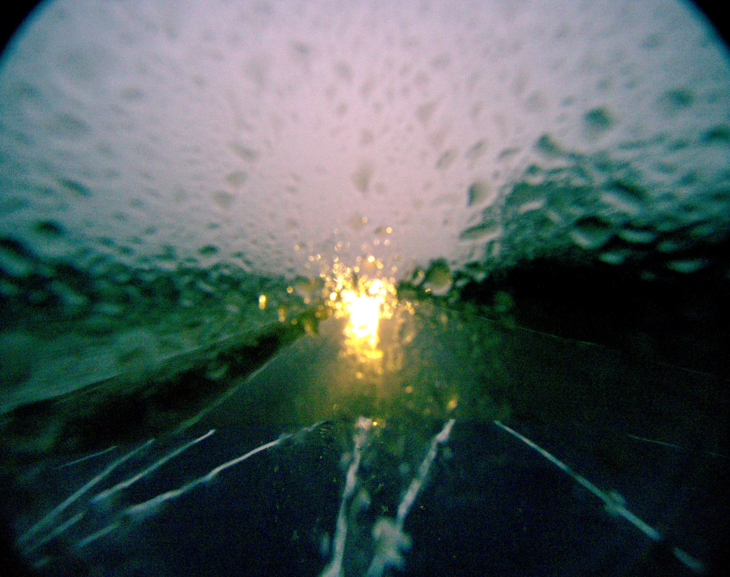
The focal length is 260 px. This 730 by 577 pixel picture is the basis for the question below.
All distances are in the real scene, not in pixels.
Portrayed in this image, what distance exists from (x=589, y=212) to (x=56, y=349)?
41.9 meters

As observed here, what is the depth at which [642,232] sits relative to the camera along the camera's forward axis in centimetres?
1028

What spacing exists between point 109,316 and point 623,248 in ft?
277

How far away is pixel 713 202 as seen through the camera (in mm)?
8363

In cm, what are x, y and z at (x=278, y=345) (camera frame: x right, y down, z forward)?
(-273, 170, 801)

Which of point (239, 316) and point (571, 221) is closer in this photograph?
point (571, 221)

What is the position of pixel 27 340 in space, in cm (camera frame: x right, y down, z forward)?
(-3412, 491, 2578)

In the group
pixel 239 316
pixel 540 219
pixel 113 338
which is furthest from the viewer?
pixel 239 316

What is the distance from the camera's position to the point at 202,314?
53.5 metres

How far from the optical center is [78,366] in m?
16.1

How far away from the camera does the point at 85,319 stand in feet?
174

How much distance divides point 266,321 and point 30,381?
24.7 meters

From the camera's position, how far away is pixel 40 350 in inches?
820

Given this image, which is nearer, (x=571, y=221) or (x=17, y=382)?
(x=17, y=382)

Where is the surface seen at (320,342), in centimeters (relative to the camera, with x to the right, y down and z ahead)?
(-148, 164, 832)

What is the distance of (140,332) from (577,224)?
1704 inches

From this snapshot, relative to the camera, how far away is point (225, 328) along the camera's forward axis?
1222 inches

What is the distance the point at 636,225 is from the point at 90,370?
28822 millimetres

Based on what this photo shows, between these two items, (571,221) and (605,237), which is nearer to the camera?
(605,237)

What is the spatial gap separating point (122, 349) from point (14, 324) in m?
50.6

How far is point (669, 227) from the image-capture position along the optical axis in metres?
9.61

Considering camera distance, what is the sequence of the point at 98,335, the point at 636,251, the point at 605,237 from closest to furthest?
the point at 636,251, the point at 605,237, the point at 98,335

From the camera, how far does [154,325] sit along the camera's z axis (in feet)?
114
